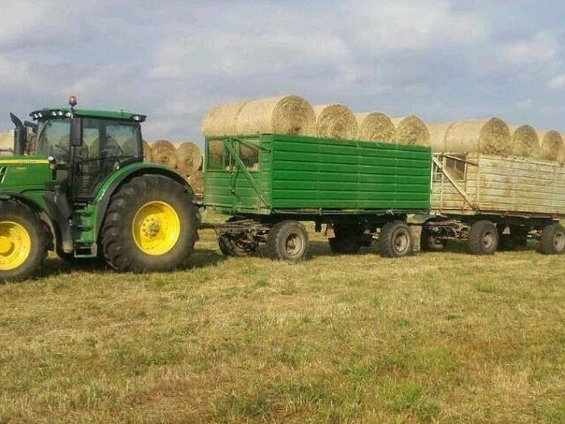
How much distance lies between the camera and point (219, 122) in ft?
49.1

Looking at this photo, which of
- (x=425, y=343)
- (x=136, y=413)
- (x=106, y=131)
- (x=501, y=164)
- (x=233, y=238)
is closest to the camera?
(x=136, y=413)

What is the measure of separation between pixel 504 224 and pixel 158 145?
35.0 feet

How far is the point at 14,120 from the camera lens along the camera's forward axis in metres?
11.2

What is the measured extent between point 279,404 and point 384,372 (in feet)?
3.63

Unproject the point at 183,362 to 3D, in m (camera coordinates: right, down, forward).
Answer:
(-0.75, 1.15, 6.09)

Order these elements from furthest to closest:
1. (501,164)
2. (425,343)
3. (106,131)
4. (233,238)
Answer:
(501,164), (233,238), (106,131), (425,343)

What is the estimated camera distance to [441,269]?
1289 centimetres

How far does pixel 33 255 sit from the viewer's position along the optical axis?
33.1ft

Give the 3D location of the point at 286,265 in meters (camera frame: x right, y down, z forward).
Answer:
(0.07, 0.84, 12.63)

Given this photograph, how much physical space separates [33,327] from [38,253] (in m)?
2.72

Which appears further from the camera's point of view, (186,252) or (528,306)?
(186,252)

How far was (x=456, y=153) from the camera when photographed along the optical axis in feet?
53.9

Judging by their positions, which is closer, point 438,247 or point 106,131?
point 106,131

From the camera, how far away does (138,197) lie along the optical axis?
36.1ft

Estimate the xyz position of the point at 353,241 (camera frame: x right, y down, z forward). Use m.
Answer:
(1.39, 0.57, 15.64)

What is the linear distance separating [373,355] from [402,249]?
8.93 meters

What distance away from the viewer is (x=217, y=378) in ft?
18.5

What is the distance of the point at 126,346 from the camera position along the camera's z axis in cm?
666

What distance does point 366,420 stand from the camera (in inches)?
182

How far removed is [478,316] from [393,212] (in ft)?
22.8

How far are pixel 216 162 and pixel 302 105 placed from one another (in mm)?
1840

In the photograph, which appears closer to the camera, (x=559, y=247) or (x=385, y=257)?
(x=385, y=257)
